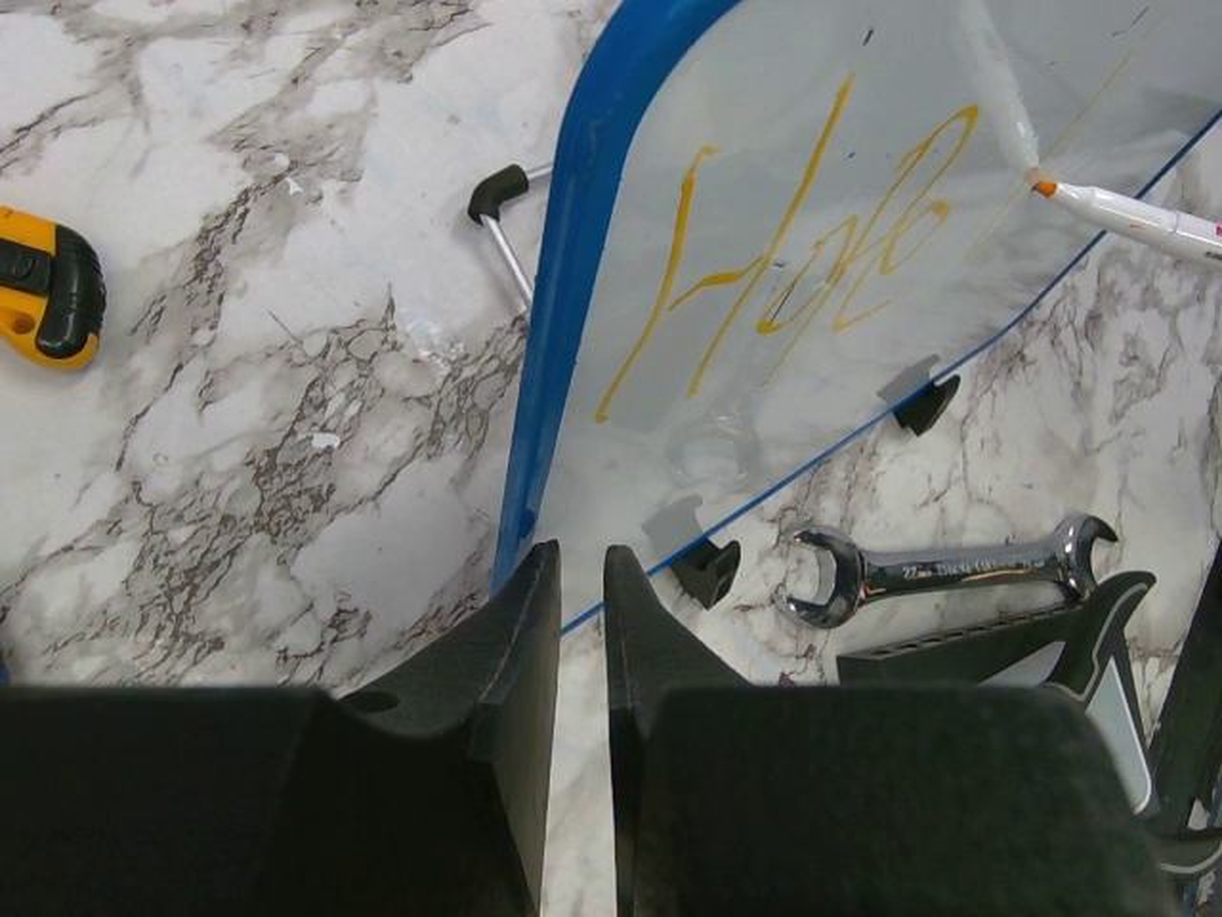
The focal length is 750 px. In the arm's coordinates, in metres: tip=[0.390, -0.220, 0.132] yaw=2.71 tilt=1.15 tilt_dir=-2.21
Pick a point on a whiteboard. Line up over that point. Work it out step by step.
Whiteboard: pixel (791, 218)
Where the gripper would land: (457, 597)
Offset right in the picture ≈ 0.005 m
Offset up in the picture ≈ 0.041 m
Picture right, in the arm's axes = (cos(yaw), sin(yaw)) = (cos(2.71), sin(2.71)) = (-0.908, 0.418)
Picture up, in the arm's axes = (-sin(yaw), cos(yaw)) = (-0.418, -0.908)
Move = offset right · picture right + offset up · picture up = 0.005 · (-0.908, 0.418) + 0.041 · (-0.418, -0.908) = (-0.022, -0.035) m
New position = tip + move = (0.390, -0.220) + (-0.022, -0.035) = (0.368, -0.255) m
Distance to move = √((-0.022)² + (-0.035)²) = 0.041 m
Lined up before the move (within 0.02 m)? 0.041 ≥ 0.02, so no
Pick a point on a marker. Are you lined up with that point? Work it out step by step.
Marker: pixel (1177, 234)
Where the gripper would land: (457, 597)
Offset right in the picture ≈ 0.131 m
Offset up in the picture ≈ 0.078 m
Picture right, in the arm's axes = (cos(yaw), sin(yaw)) = (cos(2.71), sin(2.71)) = (-0.908, 0.418)
Picture up, in the arm's axes = (-sin(yaw), cos(yaw)) = (-0.418, -0.908)
Move = offset right · picture right + offset up · picture up = 0.131 · (-0.908, 0.418) + 0.078 · (-0.418, -0.908) = (-0.152, -0.016) m
New position = tip + move = (0.390, -0.220) + (-0.152, -0.016) = (0.238, -0.236) m
Distance to move = √((-0.152)² + (-0.016)²) = 0.153 m
Lined up (within 0.02 m)? 0.153 ≥ 0.02, so no
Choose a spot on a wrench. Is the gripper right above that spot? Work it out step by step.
Wrench: pixel (1058, 558)
Where the gripper would land: (457, 597)
Offset right in the picture ≈ 0.300 m
Offset up in the picture ≈ 0.025 m
Picture right, in the arm's axes = (cos(yaw), sin(yaw)) = (cos(2.71), sin(2.71)) = (-0.908, 0.418)
Picture up, in the arm's axes = (-sin(yaw), cos(yaw)) = (-0.418, -0.908)
Move = offset right · picture right + offset up · picture up = 0.300 · (-0.908, 0.418) + 0.025 · (-0.418, -0.908) = (-0.283, 0.103) m
New position = tip + move = (0.390, -0.220) + (-0.283, 0.103) = (0.107, -0.117) m
Distance to move = √((-0.283)² + 0.103²) = 0.301 m
Lined up (within 0.02 m)? 0.301 ≥ 0.02, so no
